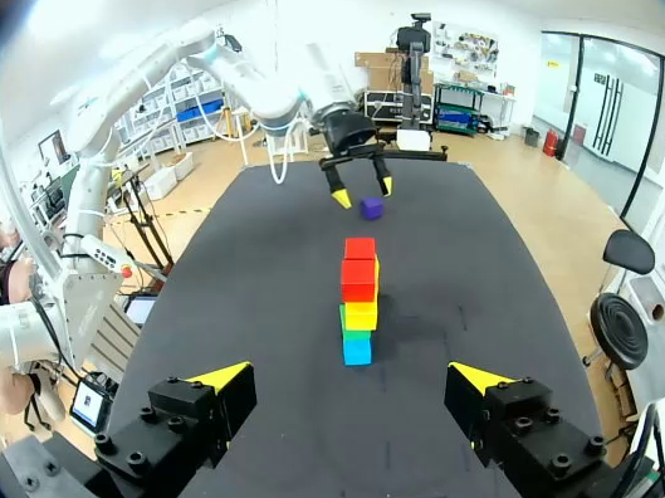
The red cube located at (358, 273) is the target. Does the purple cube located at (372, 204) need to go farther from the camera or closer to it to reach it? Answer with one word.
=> closer
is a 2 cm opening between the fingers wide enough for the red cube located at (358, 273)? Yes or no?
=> no
